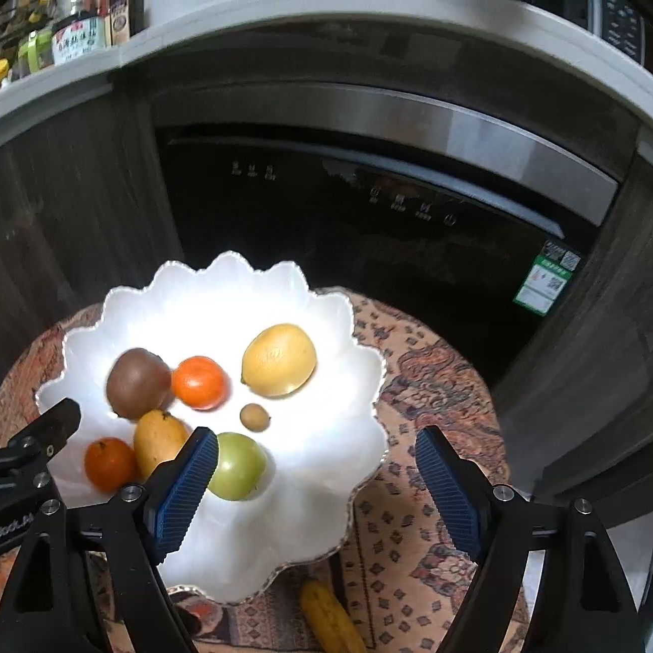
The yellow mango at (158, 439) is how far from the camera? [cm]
About 19.6 cm.
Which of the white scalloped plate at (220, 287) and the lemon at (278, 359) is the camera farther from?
The white scalloped plate.
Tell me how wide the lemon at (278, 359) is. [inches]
About 2.4 in.
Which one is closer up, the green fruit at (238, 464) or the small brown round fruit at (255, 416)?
The green fruit.
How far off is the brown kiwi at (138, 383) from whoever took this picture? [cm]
About 22.1 cm.
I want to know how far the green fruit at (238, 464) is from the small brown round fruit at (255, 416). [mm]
About 51 mm.
